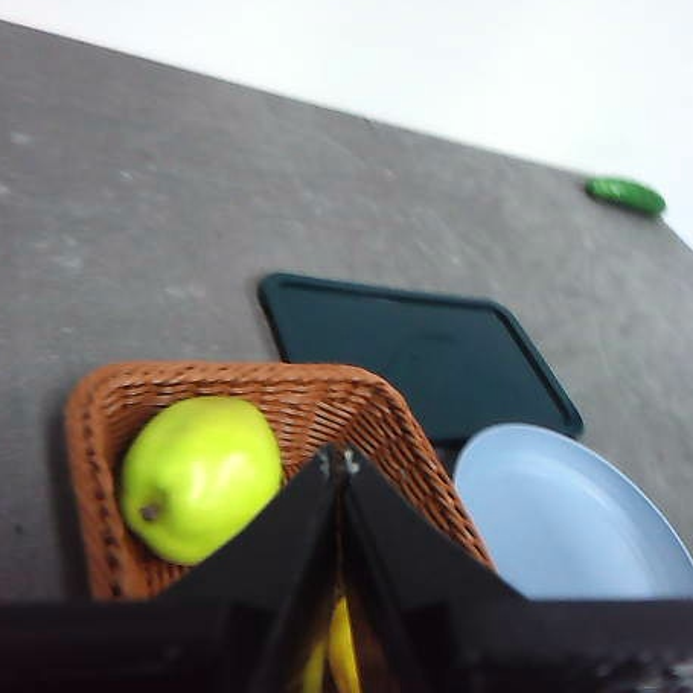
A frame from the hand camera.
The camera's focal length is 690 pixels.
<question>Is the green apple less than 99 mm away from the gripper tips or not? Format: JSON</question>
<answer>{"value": false}</answer>
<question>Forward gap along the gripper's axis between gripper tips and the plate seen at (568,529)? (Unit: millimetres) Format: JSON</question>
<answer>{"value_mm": 303}</answer>
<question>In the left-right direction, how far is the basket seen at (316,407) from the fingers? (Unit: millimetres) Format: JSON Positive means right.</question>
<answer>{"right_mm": -14}</answer>
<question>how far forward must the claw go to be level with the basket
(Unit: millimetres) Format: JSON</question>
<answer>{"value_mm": 254}</answer>
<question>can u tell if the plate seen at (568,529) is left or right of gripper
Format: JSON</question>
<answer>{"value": "right"}</answer>
